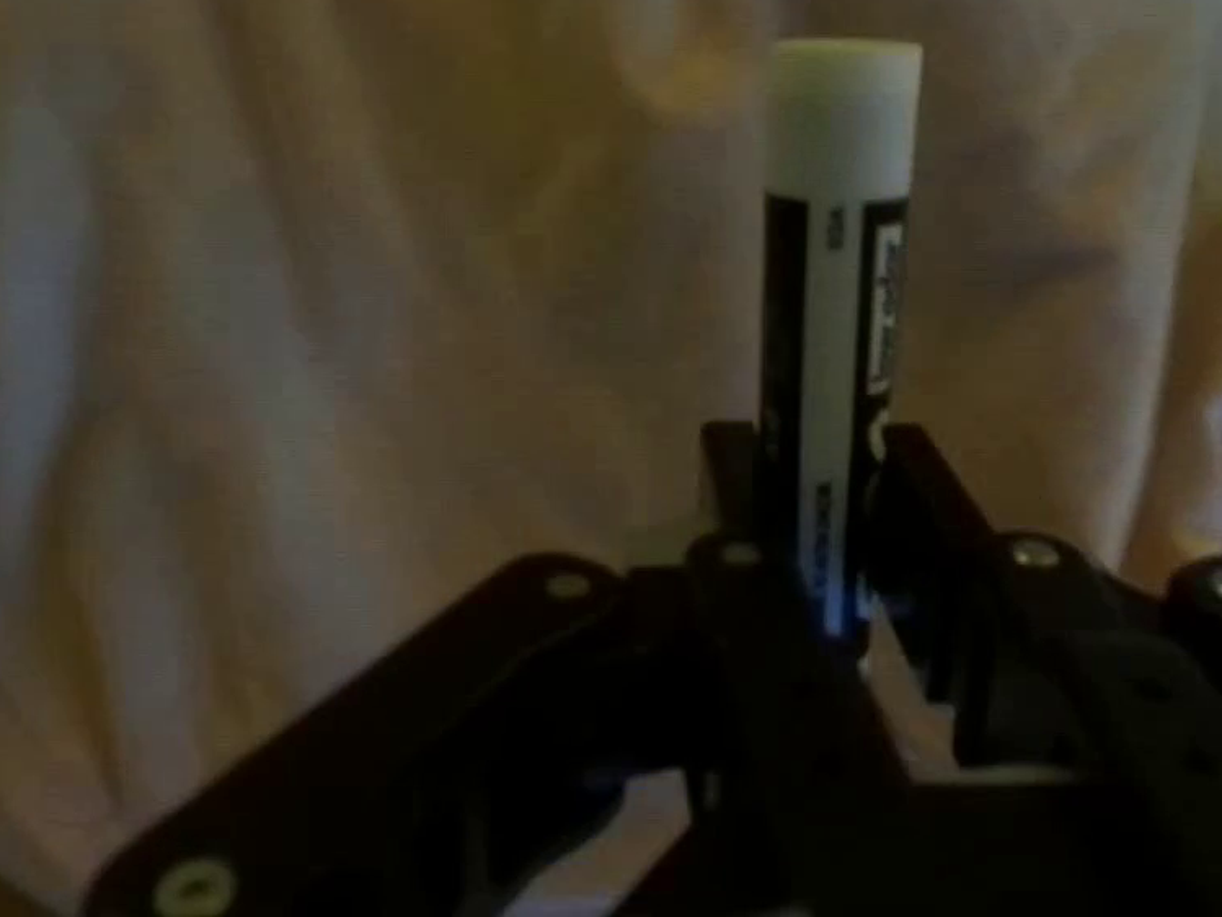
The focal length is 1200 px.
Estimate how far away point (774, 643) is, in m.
0.104
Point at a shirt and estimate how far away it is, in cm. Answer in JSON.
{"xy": [465, 265], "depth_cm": 20.7}
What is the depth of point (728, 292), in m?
0.197
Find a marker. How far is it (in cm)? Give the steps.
Location: (841, 265)
Opposite edges: (762, 334), (897, 345)
Span in pixels = sqrt((897 - 762)^2 + (345 - 334)^2) = 135 px
Physical span: about 1.6 cm
Distance from the camera = focal length * physical span / span in pixels = 1200 * 1.6 / 135 = 14.2 cm
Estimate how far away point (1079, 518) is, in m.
0.189
